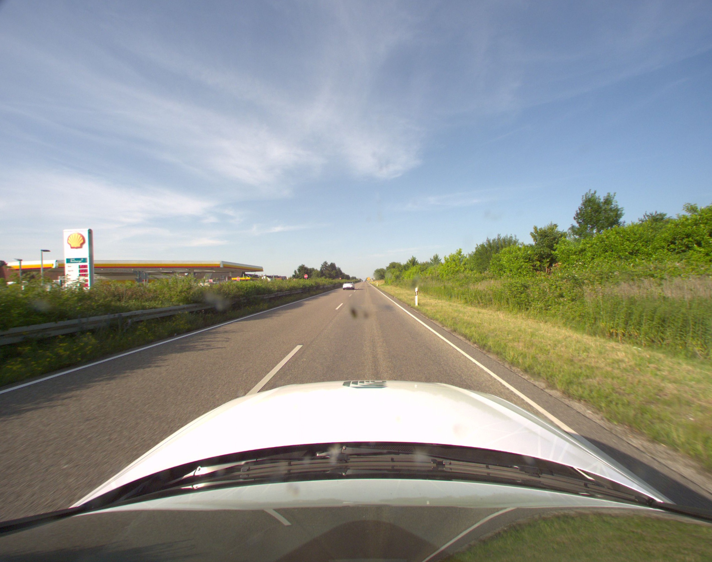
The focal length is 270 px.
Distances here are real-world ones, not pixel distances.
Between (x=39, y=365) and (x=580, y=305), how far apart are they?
16.3 m

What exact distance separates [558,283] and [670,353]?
7.91 m

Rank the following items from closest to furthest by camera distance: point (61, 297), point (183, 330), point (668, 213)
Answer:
point (61, 297), point (183, 330), point (668, 213)

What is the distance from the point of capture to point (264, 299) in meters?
16.6

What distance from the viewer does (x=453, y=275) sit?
4054cm

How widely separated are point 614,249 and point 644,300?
53.7ft

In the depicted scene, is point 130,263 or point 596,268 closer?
point 596,268

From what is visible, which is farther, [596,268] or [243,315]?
[596,268]

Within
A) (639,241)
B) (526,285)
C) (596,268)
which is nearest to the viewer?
(596,268)

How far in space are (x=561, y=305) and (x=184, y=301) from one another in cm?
1591

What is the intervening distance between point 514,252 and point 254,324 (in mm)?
28111

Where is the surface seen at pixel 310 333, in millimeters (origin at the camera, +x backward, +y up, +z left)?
(-7920, -1576, 1491)

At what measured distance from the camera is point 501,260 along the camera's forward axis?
30418 millimetres

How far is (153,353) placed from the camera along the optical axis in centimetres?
585

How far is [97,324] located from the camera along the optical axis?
6280mm

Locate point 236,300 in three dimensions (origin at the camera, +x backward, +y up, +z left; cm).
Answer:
(-1317, -105, 616)

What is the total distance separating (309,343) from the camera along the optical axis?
21.6 ft

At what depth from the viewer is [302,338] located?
7.19m

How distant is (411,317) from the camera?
10798 millimetres

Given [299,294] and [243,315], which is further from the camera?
[299,294]

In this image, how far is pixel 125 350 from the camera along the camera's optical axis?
6251 mm

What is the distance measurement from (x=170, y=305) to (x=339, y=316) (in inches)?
238

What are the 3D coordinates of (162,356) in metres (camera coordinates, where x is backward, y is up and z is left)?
(-5.62, -1.60, 4.19)
